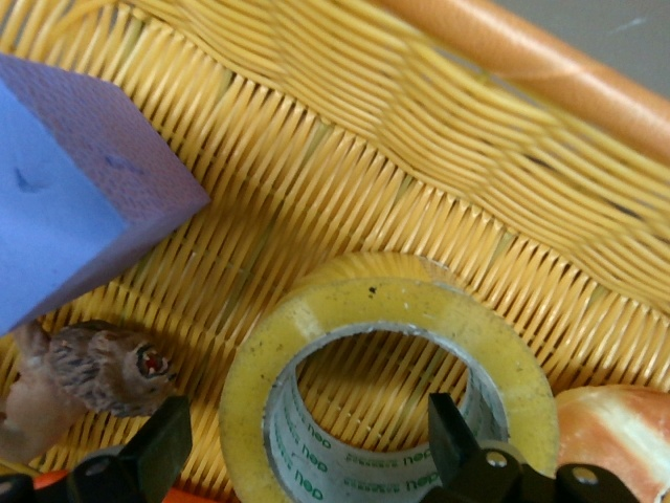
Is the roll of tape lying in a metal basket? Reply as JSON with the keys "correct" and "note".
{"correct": false, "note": "The basket is woven from yellow wicker-like strands, not metal."}
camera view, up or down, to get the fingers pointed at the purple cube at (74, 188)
up
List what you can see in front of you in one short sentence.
I can see a yellowish roll of tape, a blue-purple block, a toy animal figure with an open mouth, an orange and cream object at the right edge, part of something orange-red at the bottom, and a woven basket.
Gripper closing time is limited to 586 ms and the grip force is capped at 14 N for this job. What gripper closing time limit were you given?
The gripper closing time limit is 586 ms.
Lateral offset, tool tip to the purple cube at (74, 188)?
0.063 m to the left
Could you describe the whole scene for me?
My black gripper fingers are reaching into a yellow woven basket with an orange-brown rim. A roll of tape sits near the middle, with a blue-purple block at the upper left and a small toy animal below it. An orange and cream object is partly visible at the right edge.
